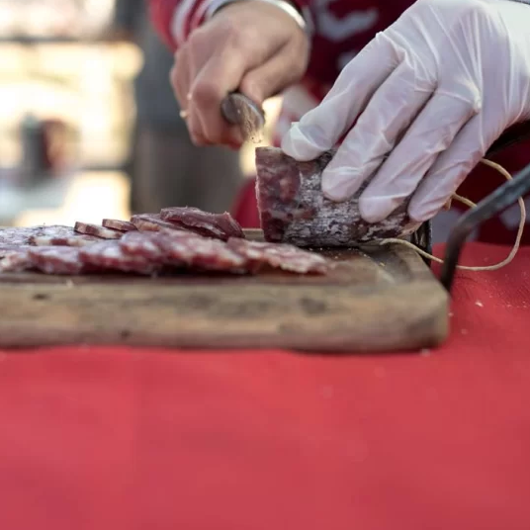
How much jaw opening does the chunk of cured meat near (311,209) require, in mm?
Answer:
58 mm wide.
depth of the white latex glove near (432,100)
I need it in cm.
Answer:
Looks like 65.7 cm.
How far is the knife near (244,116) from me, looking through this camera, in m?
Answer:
Somewhere near 0.758 m.
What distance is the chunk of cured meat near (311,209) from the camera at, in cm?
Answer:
Approximately 69.4 cm.
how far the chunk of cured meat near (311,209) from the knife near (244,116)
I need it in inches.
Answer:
That's roughly 3.9 in.
